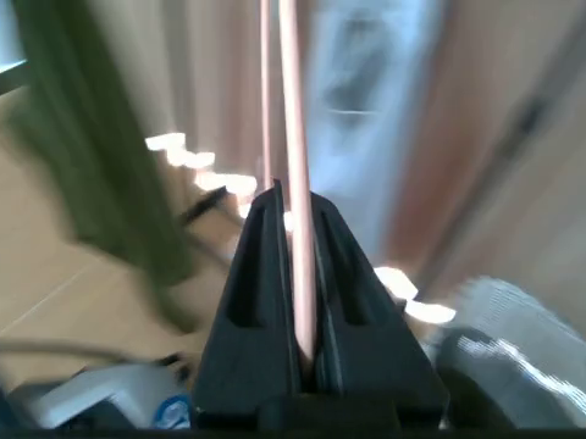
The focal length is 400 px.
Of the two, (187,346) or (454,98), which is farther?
(187,346)

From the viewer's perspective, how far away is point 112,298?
116.4 centimetres

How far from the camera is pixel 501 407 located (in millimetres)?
917

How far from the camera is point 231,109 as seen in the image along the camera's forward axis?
44.16 inches

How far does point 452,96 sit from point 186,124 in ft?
2.832

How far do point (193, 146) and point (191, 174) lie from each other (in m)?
0.108

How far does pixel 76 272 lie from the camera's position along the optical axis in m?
1.206

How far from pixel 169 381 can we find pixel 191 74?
0.857 m

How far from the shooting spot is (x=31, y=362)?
3.396ft

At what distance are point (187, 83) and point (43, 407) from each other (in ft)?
3.035

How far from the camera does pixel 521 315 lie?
0.839 meters

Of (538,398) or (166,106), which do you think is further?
(166,106)

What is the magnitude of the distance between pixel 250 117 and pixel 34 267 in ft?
2.751

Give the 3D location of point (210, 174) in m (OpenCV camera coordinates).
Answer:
(-0.307, -0.166, 1.465)

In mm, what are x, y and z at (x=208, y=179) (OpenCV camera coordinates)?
(-313, -146, 1451)

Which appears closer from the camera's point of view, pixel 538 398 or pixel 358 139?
pixel 358 139

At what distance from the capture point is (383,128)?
0.507m

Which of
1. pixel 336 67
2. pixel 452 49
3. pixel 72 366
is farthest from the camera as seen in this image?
pixel 72 366

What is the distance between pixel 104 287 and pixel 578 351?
117.7 cm

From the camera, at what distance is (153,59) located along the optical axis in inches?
45.09

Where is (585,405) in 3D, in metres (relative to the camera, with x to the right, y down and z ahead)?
(0.519, 0.332, 0.744)

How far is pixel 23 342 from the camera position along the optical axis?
1.065 m

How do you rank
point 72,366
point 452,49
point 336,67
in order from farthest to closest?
point 72,366 > point 452,49 > point 336,67
